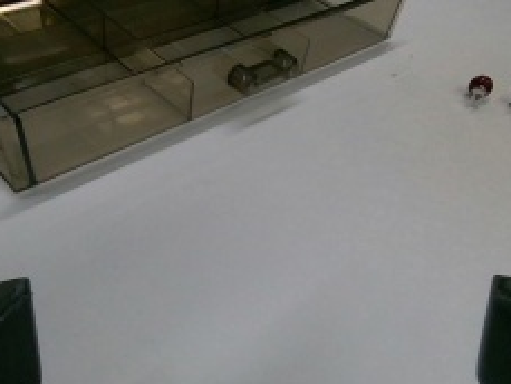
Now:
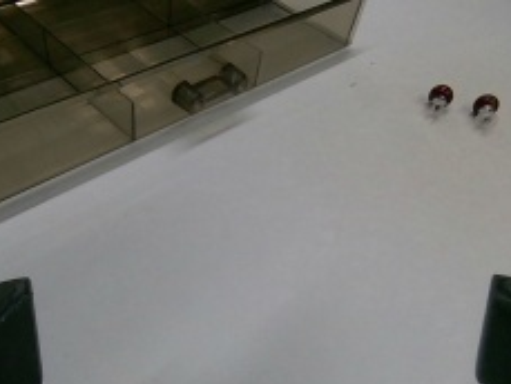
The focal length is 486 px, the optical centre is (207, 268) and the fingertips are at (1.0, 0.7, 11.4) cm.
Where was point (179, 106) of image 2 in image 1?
[234, 87]
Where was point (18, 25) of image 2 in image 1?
[80, 10]
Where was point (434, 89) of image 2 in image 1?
[473, 80]
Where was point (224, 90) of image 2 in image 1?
[276, 74]
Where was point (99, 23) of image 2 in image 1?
[145, 14]
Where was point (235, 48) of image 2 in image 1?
[285, 35]
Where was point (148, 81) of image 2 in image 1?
[207, 62]
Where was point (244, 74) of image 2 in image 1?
[295, 59]
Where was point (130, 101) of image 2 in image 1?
[189, 80]
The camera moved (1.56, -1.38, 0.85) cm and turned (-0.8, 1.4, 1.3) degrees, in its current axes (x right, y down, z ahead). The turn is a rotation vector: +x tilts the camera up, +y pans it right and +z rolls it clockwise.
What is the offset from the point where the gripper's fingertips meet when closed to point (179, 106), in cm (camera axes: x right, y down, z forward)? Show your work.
Same point in image 1: (234, 87)
Lens distortion: small
Without the rotation = (234, 87) rotated by (0.8, -1.4, -1.3) degrees = (218, 79)
Disparity in x = 218 - 179 = 39 px
Pixels from centre = 218 - 207 = 11 px
Depth = (focal length * move right - pixels from centre * move ahead) / disparity = (486 * 1.56 - 11 * 0.85) / 39 = (758.16 - 9.35) / 39 = 748.81 / 39 = 19.2 cm
Right of the camera = (x - centre x) * depth / focal length = (179 - 207) * 19.2 / 486 = -1.1 cm
Down from the camera = (y - centre y) * depth / focal length = (106 - 268) * 19.2 / 486 = -6.4 cm
Offset = (right, down, depth) - fingertips = (-1.1, -6.4, 19.2) - (1.0, 0.7, 11.4) = (-2.1, -7.1, 7.8) cm
Between the fingers? no
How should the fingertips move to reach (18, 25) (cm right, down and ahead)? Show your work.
Same point in image 1: (80, 10)
Lens distortion: small
Without the rotation = (80, 10) rotated by (0.8, -1.4, -1.3) degrees = (60, 3)
Disparity in x = 60 - 18 = 42 px
Pixels from centre = 60 - 207 = -147 px
Depth = (focal length * move right - pixels from centre * move ahead) / disparity = (486 * 1.56 - (-147) * 0.85) / 42 = (758.16 - (-124.95)) / 42 = 883.11 / 42 = 21.0 cm
Right of the camera = (x - centre x) * depth / focal length = (18 - 207) * 21.0 / 486 = -8.2 cm
Down from the camera = (y - centre y) * depth / focal length = (25 - 268) * 21.0 / 486 = -10.5 cm
Offset = (right, down, depth) - fingertips = (-8.2, -10.5, 21.0) - (1.0, 0.7, 11.4) = (-9.2, -11.2, 9.6) cm
Between the fingers? no
